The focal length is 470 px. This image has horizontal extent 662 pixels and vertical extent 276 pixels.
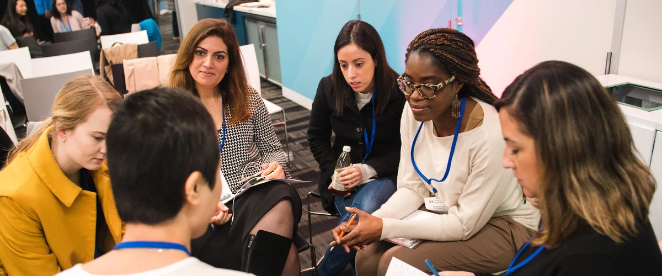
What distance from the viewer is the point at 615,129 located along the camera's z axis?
107 centimetres

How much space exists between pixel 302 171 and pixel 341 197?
1.78 metres

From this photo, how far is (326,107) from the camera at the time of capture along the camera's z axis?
2623 millimetres

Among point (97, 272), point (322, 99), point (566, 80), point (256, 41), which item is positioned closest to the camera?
point (97, 272)

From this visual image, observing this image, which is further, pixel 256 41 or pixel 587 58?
pixel 256 41

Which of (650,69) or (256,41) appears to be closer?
(650,69)

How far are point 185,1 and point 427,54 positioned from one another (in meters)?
8.74

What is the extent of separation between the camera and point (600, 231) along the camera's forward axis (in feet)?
3.46

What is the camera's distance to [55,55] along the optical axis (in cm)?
543

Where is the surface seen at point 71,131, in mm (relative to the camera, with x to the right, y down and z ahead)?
(-914, -24, 1662)

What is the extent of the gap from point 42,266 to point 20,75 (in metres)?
3.78

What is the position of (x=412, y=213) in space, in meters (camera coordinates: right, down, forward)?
(0.36, 0.33, 2.06)

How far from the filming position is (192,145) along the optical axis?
3.15 feet

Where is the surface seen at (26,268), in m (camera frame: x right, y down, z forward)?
(-1.03, 0.44, 1.60)

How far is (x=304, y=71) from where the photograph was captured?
5.73 meters

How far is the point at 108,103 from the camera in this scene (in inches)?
66.9

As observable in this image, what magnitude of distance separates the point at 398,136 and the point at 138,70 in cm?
251

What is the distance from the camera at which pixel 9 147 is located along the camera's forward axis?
2275 millimetres

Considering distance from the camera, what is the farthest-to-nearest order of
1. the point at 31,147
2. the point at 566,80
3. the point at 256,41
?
the point at 256,41
the point at 31,147
the point at 566,80

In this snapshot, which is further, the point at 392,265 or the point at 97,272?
the point at 392,265

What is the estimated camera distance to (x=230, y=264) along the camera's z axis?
2.06 metres

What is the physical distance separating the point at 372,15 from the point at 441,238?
2800 mm

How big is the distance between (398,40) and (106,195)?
279 cm
